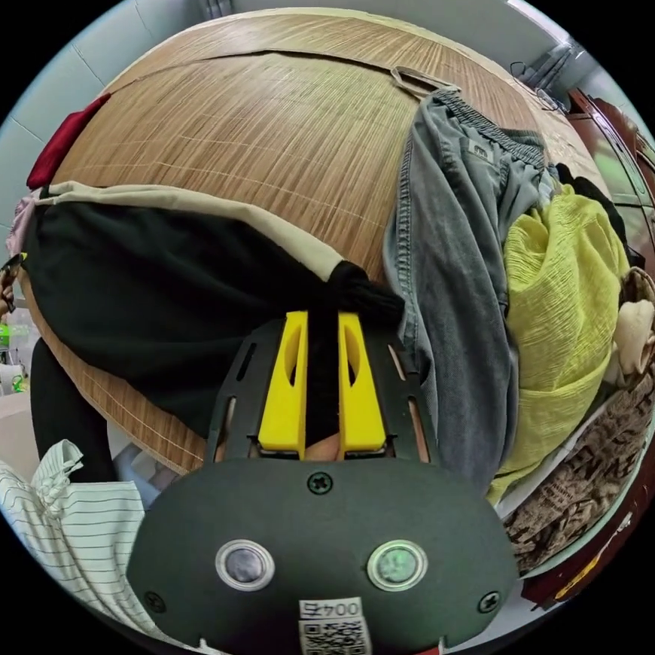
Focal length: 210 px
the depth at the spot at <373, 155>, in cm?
21.8 cm
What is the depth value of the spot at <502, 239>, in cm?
13.4 cm
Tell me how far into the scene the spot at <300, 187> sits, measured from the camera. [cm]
21.4 cm
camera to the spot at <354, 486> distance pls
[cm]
4.4 cm
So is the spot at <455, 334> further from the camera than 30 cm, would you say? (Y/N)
N
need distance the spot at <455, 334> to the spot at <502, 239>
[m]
0.098 m
